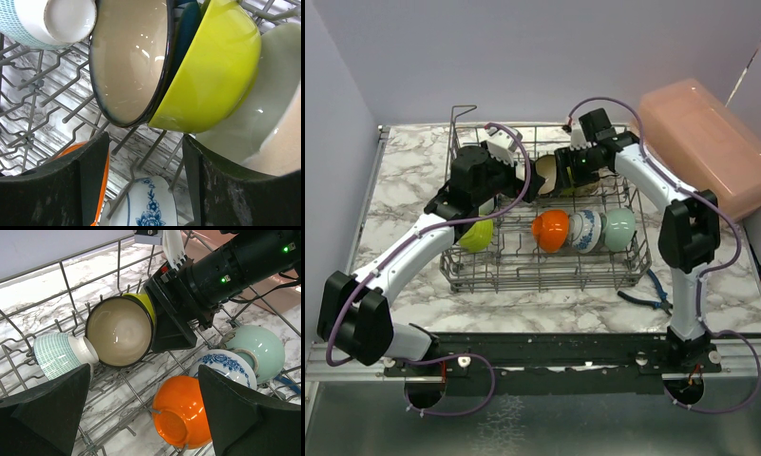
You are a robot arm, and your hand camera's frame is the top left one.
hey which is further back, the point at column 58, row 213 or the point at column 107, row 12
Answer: point at column 107, row 12
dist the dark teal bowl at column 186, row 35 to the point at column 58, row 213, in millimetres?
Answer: 100
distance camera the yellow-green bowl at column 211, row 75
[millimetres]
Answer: 100
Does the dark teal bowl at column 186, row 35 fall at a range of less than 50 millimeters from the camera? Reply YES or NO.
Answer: NO
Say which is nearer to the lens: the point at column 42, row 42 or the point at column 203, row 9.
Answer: point at column 203, row 9
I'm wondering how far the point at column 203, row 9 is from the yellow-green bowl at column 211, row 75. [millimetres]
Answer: 38
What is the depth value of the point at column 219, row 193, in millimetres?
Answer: 66
